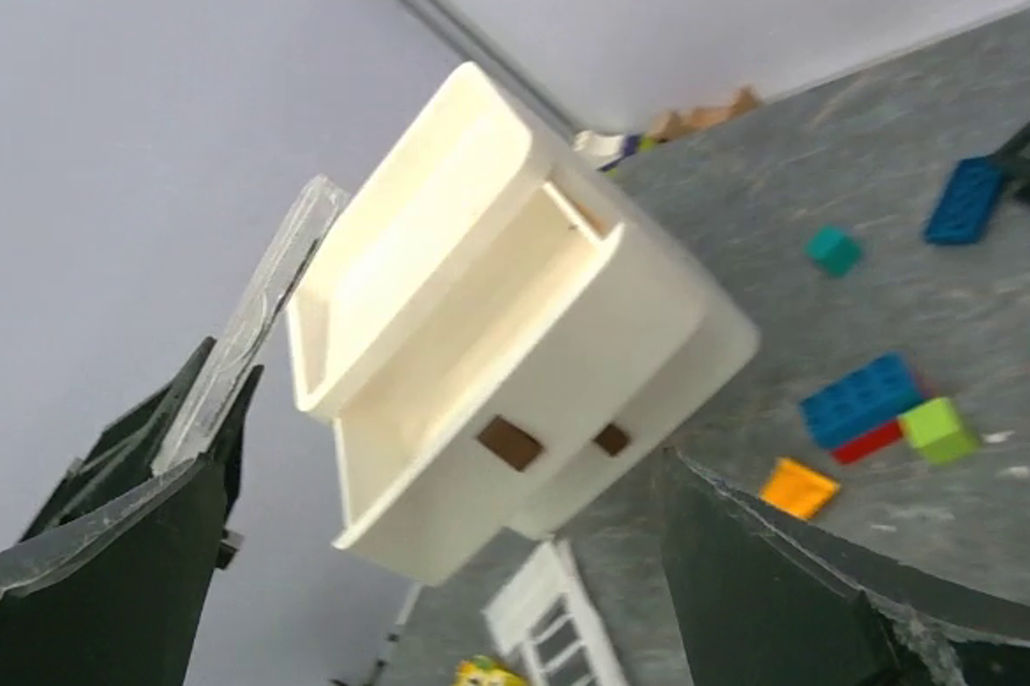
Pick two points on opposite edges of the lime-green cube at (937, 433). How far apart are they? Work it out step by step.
True size ≈ 3.5 cm
Endpoints: (919, 407), (956, 459)
Size in pixels = √((956 - 919)² + (459 - 407)²) = 64 px
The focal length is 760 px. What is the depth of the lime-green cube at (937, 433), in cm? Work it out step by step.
Depth = focal length × true size / size in pixels = 760 × 3.5 / 64 = 41.6 cm
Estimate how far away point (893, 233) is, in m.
0.547
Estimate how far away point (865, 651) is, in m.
0.075
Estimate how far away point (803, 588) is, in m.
0.089
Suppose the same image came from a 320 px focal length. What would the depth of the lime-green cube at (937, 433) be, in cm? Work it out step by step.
Depth = focal length × true size / size in pixels = 320 × 3.5 / 64 = 17.5 cm
